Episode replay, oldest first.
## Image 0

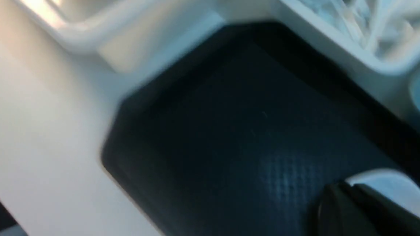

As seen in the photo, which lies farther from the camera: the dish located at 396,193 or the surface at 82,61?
The surface at 82,61.

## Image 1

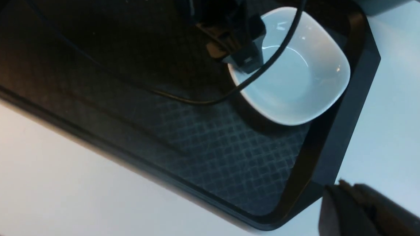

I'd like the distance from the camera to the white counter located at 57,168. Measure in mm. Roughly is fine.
339 millimetres.

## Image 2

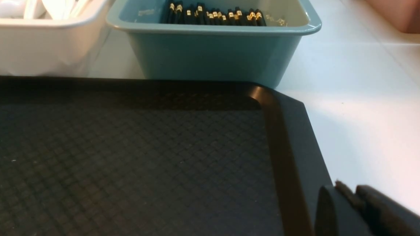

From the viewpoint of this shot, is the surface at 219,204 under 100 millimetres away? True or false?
False.

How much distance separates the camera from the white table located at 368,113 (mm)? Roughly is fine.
373 millimetres.

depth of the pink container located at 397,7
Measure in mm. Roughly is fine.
528 millimetres.

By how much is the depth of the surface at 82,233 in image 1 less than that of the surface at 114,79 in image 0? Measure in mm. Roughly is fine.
132 millimetres.

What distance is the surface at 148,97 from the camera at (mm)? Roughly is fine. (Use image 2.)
389 millimetres.

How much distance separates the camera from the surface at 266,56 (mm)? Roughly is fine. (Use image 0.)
458 millimetres.

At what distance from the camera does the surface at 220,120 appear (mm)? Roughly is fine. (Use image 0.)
430 millimetres.

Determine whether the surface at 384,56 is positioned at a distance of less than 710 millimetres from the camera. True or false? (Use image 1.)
True.

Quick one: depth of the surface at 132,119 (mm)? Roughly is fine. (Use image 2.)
356 millimetres.

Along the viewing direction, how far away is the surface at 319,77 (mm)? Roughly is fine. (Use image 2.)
431 millimetres.

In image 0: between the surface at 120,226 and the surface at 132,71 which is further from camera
The surface at 132,71.

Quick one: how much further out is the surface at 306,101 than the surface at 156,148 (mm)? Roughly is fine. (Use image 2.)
69 millimetres.

